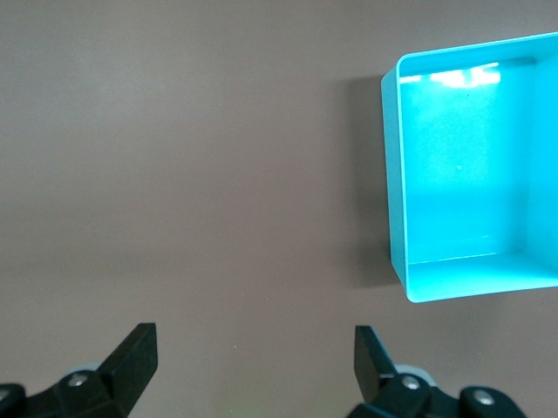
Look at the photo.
How far is the turquoise bin near (395,183) from the tool's pointing line, up or down, in the wrist camera image?
=> up: 2.4 in
How far forward of the tool tip is the turquoise bin near (395,183), along the tool axis?
=> about 12.4 in
The turquoise bin near (395,183) sits on which side of the fingers, left or right?
=> right
